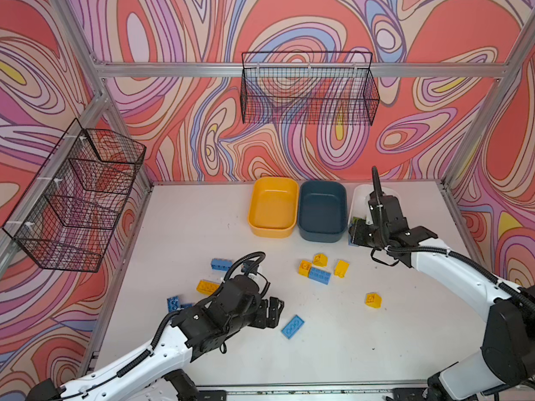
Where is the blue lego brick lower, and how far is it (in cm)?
(296, 324), 87.8 cm
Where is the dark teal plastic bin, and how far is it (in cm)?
(323, 205), 114.9 cm
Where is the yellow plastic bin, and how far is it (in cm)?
(274, 202), 116.2 cm
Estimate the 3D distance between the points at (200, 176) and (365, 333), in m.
0.842
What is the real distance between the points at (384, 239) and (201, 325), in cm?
40.0
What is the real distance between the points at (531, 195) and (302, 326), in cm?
71.7
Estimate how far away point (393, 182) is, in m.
1.274
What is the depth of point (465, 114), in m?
1.073
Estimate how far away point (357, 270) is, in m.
1.001
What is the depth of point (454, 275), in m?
0.534
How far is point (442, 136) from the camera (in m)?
1.145
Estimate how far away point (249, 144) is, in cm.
115.8
